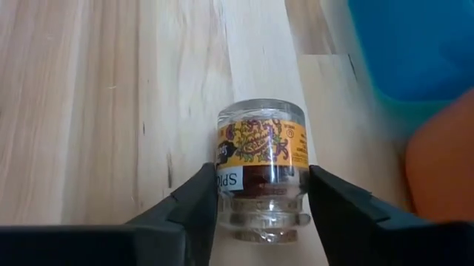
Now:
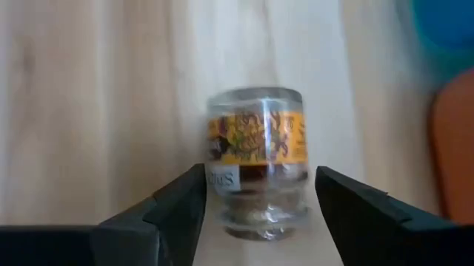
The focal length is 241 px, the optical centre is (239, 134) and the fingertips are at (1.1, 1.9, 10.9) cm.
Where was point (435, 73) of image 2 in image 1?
[395, 123]
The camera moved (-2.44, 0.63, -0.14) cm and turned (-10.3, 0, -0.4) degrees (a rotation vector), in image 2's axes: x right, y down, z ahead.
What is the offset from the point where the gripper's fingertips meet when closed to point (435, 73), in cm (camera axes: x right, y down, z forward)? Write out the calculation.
In image 1: (395, 123)
Lens distortion: small
With the camera's turn undone = (395, 123) rotated by (10.3, 0, 0.4) degrees = (399, 80)
Disparity in x = 399 − 435 = -36 px
Pixels from centre = 399 − 239 = 160 px
Depth = (focal length × move right − pixels from centre × move ahead) / disparity = (241 × (-2.44) − 160 × (-0.14)) / (-36) = (-588.04 − (-22.4)) / (-36) = -565.64 / (-36) = 15.7 cm
Right of the camera = (x − centre x) × depth / focal length = (435 − 239) × 15.7 / 241 = 12.8 cm
Down from the camera = (y − centre y) × depth / focal length = (73 − 134) × 15.7 / 241 = -4.0 cm
Offset = (right, down, depth) − fingertips = (12.8, -4.0, 15.7) − (1.1, 1.9, 10.9) = (11.7, -5.9, 4.8) cm
Would closing now pinch that exact spot? no
